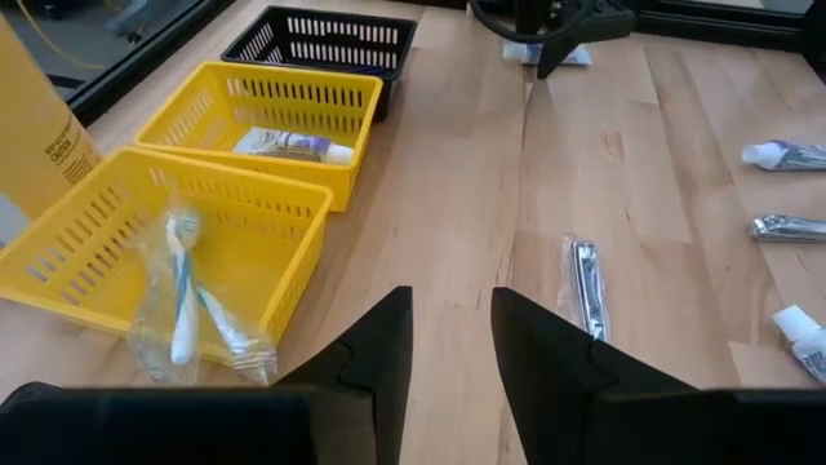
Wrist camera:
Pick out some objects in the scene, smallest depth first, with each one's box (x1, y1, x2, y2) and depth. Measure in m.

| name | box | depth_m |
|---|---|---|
| wrapped toothbrush | [128, 204, 276, 385] | 0.192 |
| wrapped toothbrush | [556, 234, 609, 342] | 0.279 |
| yellow plastic basket | [0, 149, 333, 342] | 0.292 |
| yellow container | [136, 62, 382, 212] | 0.346 |
| toothpaste tube | [234, 127, 352, 165] | 0.347 |
| toothpaste tube | [742, 140, 826, 170] | 0.357 |
| black plastic basket | [222, 6, 417, 121] | 0.431 |

